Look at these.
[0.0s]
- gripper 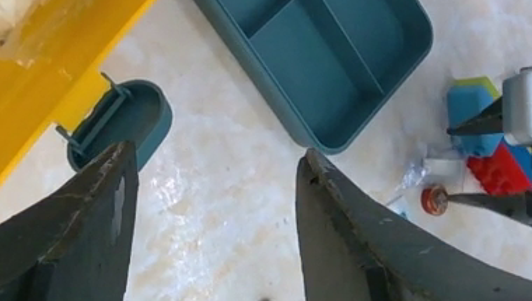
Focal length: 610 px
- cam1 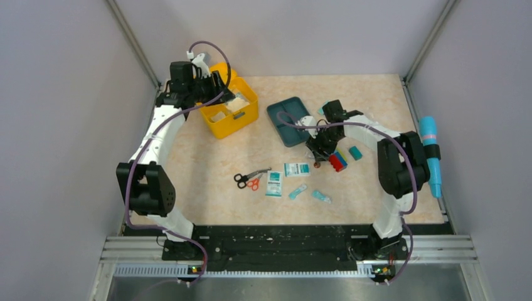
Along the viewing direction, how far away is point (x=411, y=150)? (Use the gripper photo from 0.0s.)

520 millimetres

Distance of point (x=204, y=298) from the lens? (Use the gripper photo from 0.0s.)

413 millimetres

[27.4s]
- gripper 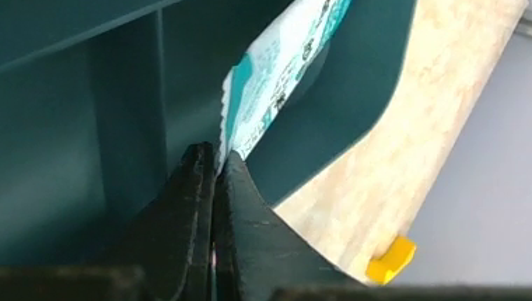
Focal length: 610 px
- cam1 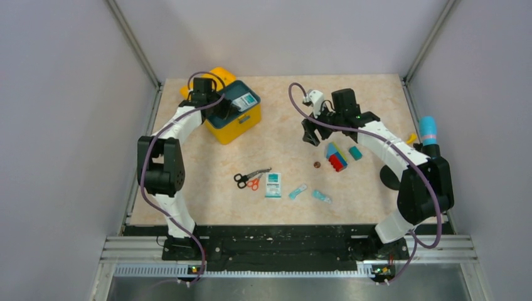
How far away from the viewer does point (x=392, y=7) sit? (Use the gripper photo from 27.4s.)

200 millimetres

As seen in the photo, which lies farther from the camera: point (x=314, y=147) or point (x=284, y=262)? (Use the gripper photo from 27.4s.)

point (x=314, y=147)

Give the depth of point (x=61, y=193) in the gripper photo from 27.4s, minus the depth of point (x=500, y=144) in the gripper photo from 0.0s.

-384 millimetres

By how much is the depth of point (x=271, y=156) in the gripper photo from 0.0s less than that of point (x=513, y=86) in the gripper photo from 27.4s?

427 millimetres

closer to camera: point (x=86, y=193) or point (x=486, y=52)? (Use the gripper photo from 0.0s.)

point (x=86, y=193)

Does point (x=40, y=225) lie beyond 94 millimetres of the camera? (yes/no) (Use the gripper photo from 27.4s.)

yes

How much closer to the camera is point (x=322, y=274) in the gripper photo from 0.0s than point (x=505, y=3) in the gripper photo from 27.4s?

621 millimetres

